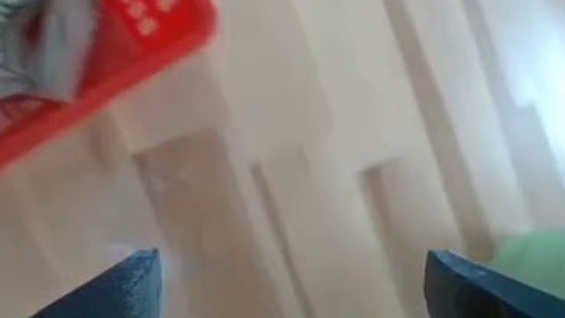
### Report the depth value at the spot at <110, 145>. (Unit: centimetres) No need to be exact.
19cm

### Less than 50cm from the camera: is that where the spot at <328, 23> is? Yes or no?
Yes

### Report the depth value at the spot at <389, 75>. (Unit: centimetres) No need to be exact.
24cm

### Between the spot at <466, 137> and the spot at <389, 75>, how far is it? (Unit: centimetres) No need to be exact.
5cm

